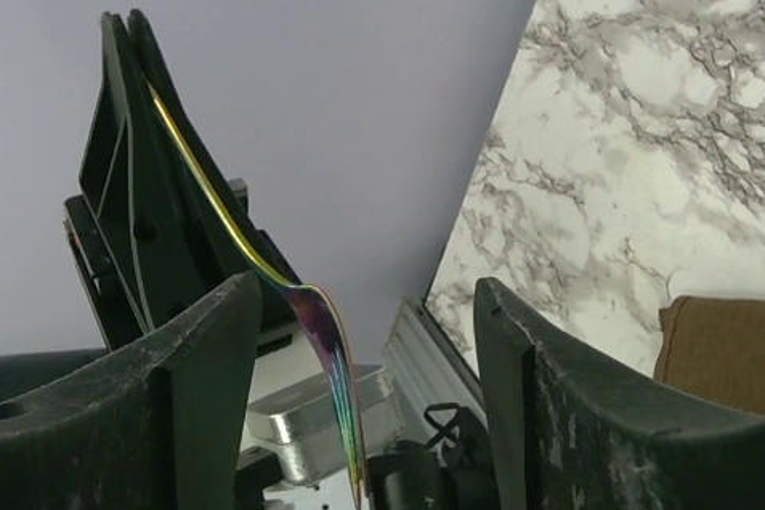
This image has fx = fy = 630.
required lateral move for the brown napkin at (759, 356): right
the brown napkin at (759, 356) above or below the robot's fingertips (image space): below
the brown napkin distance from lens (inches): 14.8
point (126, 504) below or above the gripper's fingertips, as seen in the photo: below
